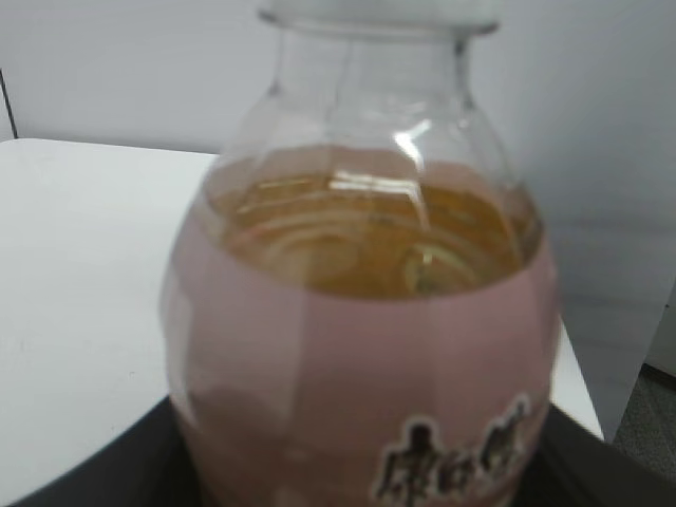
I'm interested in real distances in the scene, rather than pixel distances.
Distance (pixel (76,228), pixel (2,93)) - 30.7 cm
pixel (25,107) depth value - 62.5 cm
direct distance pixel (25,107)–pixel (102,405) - 50.1 cm
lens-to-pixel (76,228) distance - 43.3 cm
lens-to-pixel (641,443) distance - 107.3 cm
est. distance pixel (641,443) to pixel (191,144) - 106.1 cm
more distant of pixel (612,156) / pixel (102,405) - Pixel (612,156)
